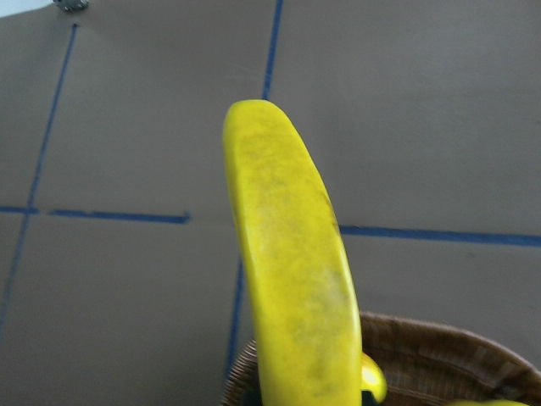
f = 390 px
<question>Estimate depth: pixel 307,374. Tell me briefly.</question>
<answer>Pixel 307,374 sits about 0.117 meters away.</answer>
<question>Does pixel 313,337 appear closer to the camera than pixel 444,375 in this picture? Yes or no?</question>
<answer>Yes.</answer>
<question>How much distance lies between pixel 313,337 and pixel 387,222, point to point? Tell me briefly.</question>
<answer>I get 0.315 meters.</answer>
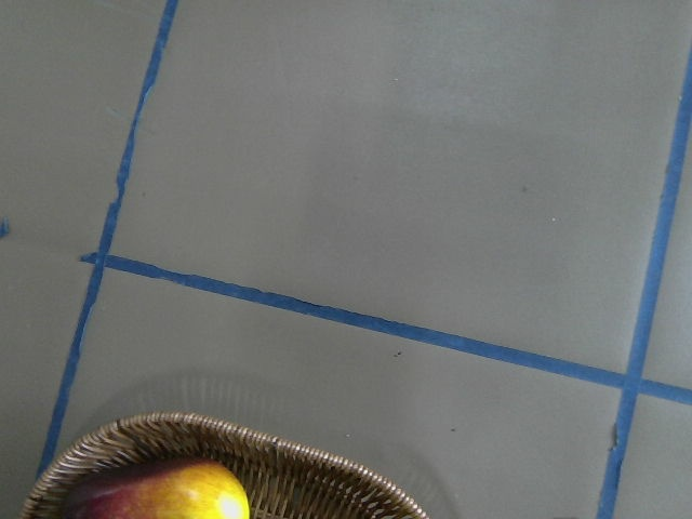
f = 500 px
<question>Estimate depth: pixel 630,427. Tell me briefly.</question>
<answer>Pixel 630,427 sits about 0.340 meters away.</answer>
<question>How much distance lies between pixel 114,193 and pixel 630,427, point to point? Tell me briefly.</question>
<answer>I get 0.419 meters.</answer>
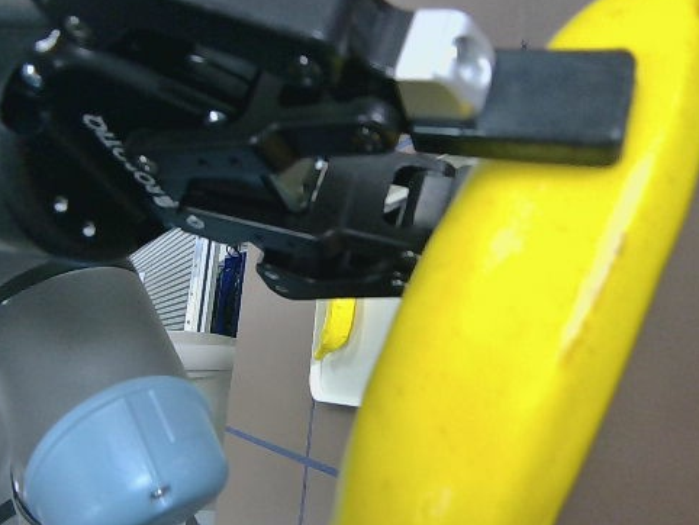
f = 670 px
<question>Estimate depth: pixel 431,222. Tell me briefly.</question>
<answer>Pixel 431,222 sits about 0.192 meters away.</answer>
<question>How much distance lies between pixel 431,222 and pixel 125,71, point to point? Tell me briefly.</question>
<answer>I get 0.094 meters.</answer>
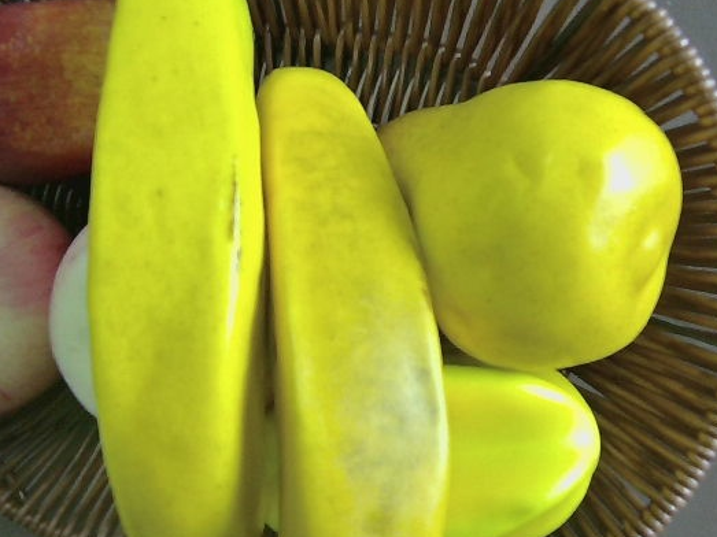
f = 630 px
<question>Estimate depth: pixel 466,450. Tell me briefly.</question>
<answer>Pixel 466,450 sits about 0.172 meters away.</answer>
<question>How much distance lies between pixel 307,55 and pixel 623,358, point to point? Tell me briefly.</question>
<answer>I get 0.146 meters.</answer>
